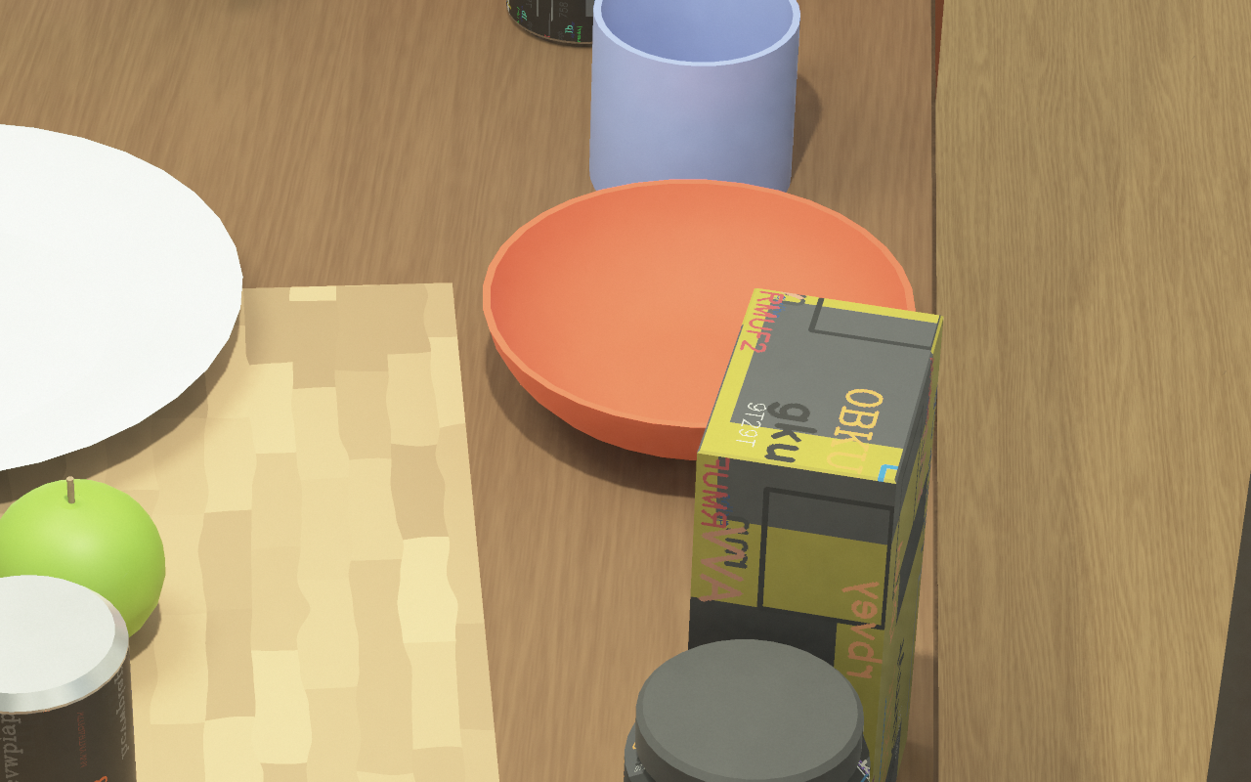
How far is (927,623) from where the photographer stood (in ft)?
5.030

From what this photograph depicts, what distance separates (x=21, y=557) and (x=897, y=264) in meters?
0.372

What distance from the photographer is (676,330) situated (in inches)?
65.71

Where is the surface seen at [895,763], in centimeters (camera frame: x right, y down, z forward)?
(9.2, 12.7, 145.0)

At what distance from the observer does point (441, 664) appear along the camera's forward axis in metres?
1.507

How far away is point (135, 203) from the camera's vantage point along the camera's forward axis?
1.710m

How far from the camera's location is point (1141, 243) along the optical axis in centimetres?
289.5

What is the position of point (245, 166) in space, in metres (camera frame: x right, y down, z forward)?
(-0.158, -0.093, 1.763)

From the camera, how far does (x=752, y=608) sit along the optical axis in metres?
1.342

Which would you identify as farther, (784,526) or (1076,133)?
(1076,133)

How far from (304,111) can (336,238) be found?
0.096 m

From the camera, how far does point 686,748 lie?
128.5 centimetres

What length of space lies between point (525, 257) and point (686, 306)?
71 mm

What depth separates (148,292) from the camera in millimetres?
1671

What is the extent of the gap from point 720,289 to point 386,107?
0.201 m

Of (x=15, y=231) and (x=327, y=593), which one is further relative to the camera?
(x=15, y=231)

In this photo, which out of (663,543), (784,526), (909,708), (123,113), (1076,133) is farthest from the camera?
(1076,133)

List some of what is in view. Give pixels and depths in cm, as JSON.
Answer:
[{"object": "box", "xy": [822, 496], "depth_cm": 131.0}]
